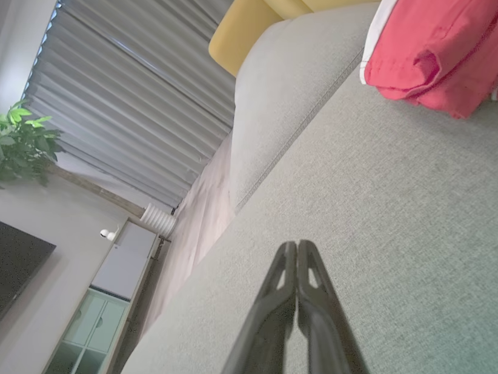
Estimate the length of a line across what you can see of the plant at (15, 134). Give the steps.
True size ≈ 73.8 cm
Edge pixels: (13, 104), (18, 180)
Size in the image = √((18 − 13)² + (180 − 104)²) = 76 px
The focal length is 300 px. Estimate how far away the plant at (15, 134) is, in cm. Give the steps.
Depth = focal length × true size / size in the image = 300 × 73.8 / 76 = 291.3 cm
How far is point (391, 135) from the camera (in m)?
0.237
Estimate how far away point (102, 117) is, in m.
3.485
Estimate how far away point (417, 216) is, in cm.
18.2
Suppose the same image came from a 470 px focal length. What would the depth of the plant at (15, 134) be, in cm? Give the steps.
Depth = focal length × true size / size in the image = 470 × 73.8 / 76 = 456.4 cm
